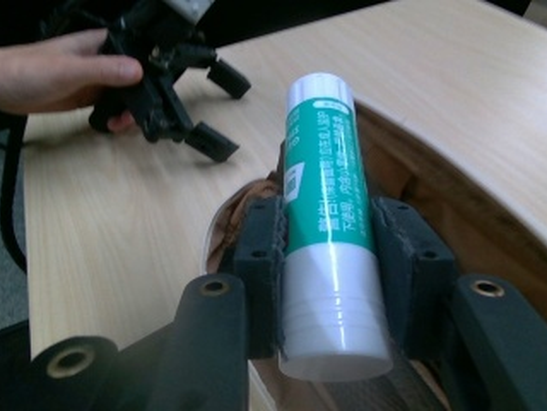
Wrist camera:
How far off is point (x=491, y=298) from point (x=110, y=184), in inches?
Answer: 12.4
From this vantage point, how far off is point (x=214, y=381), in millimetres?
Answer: 49
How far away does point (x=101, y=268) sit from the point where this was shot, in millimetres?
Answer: 266
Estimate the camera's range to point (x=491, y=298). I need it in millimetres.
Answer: 63
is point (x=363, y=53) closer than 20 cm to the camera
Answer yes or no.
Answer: No
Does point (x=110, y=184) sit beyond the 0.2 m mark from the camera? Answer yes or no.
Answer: Yes
